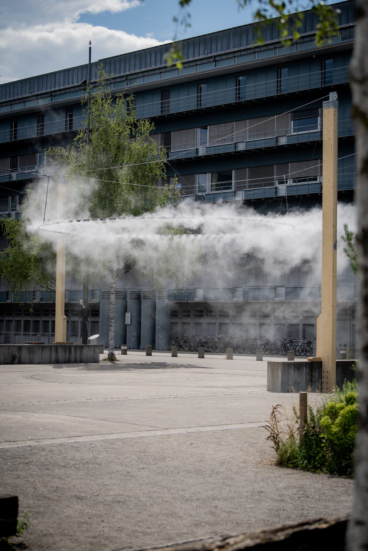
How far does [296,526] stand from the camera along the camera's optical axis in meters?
3.09

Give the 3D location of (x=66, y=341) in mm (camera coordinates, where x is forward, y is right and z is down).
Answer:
(28578, -5455, 3066)

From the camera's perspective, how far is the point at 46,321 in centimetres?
5366

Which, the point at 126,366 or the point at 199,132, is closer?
the point at 126,366

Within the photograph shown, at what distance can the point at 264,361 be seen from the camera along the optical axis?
34.5 m

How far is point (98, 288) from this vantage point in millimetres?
49969

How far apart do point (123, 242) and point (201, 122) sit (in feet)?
60.7

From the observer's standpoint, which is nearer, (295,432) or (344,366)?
(295,432)

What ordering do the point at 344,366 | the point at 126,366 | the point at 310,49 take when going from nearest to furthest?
the point at 344,366 < the point at 126,366 < the point at 310,49

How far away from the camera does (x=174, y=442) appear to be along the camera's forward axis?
886 centimetres

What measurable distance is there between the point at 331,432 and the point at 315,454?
1.65 ft

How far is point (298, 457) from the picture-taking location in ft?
25.3

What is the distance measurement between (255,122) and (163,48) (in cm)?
988

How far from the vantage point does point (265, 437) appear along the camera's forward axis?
938 cm

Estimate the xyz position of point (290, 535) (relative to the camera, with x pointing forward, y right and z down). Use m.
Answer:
(2.94, 0.51, 1.24)

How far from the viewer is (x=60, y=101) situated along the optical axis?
5281 centimetres

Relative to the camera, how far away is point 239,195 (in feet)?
142

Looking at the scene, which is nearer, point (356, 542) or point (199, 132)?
point (356, 542)

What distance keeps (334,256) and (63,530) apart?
43.5ft

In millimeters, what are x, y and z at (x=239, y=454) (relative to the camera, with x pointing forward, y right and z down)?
(8125, 729, 2360)

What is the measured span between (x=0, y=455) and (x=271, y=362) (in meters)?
10.2

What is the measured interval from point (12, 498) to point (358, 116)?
3.53m

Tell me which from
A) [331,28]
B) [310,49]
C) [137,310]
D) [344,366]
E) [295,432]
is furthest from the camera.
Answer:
[137,310]
